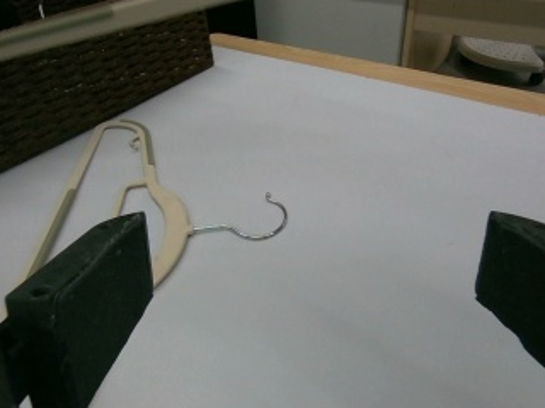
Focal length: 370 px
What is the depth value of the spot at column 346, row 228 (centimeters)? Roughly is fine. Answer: The depth of the spot at column 346, row 228 is 29 cm.
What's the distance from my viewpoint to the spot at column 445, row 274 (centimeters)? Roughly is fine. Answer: Measured from the camera, the spot at column 445, row 274 is 25 cm away.
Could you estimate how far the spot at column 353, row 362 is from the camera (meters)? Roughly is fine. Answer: The spot at column 353, row 362 sits 0.21 m from the camera.
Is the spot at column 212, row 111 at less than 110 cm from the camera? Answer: yep
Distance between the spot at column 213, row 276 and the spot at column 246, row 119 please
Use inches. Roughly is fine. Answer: The vector from the spot at column 213, row 276 to the spot at column 246, row 119 has a length of 9 in.
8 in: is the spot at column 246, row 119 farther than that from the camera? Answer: yep
